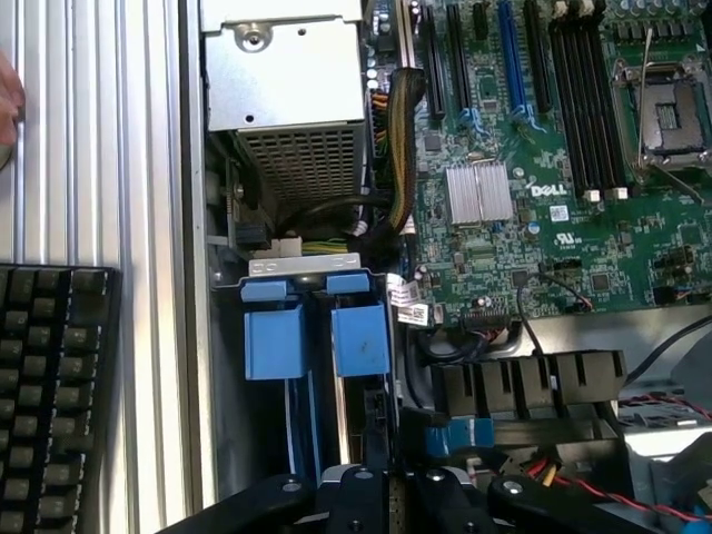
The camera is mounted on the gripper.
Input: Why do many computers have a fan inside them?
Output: To keep the parts cool
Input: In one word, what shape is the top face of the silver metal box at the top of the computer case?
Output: Rectangular
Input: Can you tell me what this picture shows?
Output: An opened desktop computer with a green circuit board, cables and blue plastic parts sits beside a black keyboard, with a gripper at the bottom edge.
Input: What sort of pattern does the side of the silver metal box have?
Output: It is covered in a grid of small ventilation holes.
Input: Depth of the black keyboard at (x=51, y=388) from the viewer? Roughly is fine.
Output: 0.28 meters.
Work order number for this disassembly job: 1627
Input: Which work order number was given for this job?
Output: Work order 1627
